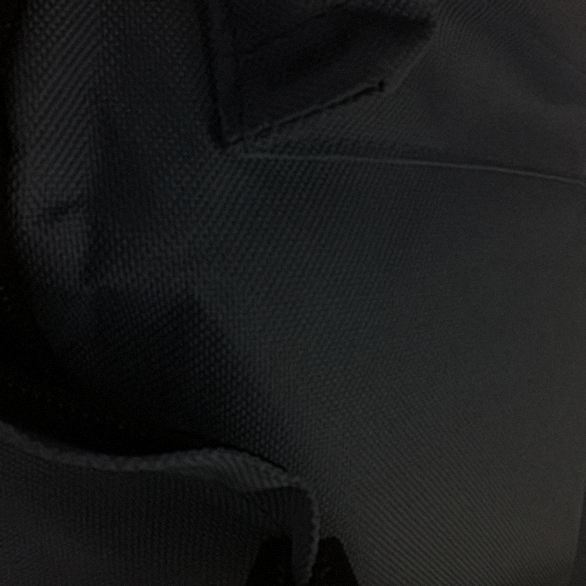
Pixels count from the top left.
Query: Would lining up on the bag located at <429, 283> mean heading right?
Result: yes
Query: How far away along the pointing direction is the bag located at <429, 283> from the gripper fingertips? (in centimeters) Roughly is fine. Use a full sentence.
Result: The remaining forward travel before the fingers are even with the bag located at <429, 283> is 4 cm.
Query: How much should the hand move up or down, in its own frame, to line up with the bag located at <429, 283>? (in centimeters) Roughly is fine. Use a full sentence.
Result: The up/down move of the end effector in its own frame that lines it up with the bag located at <429, 283> is 3 cm up.
